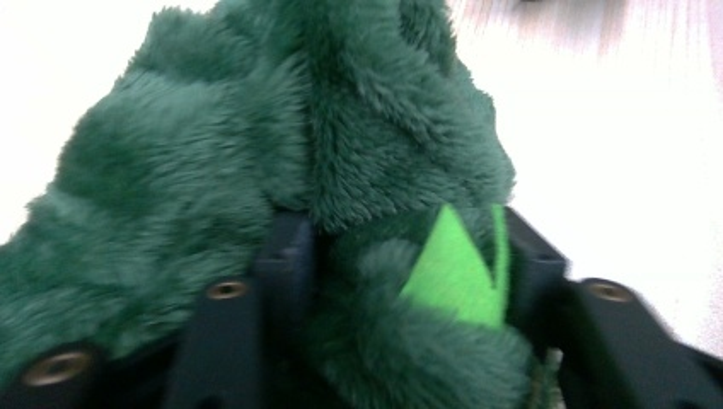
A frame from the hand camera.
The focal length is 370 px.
Is the fluffy dark-green plush toy at (282,154) out past 6.5 cm from the camera? Write 1 for yes and 0 for no.
Answer:
1
between the surface at (219,304) and the surface at (652,58) which is further from camera
Answer:
the surface at (652,58)
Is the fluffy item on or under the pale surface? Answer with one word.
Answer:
On
Quick check: how far is the surface at (652,58) from the fluffy dark-green plush toy at (282,154)? Answer in cm.
Answer:
13.0 cm
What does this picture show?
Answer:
A fluffy dark-green plush item lies on a pale surface, with part of it between the dark fingers of a gripper and a bright green patch showing there.
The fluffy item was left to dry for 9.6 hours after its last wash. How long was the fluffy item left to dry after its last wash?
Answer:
It was left to dry for 9.6 hours.
is the surface at (324,171) closer than 20 cm to the camera
Write 1 for yes and 0 for no.
Answer:
1
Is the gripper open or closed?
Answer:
The gripper is partly open, with fluffy material between its fingers.
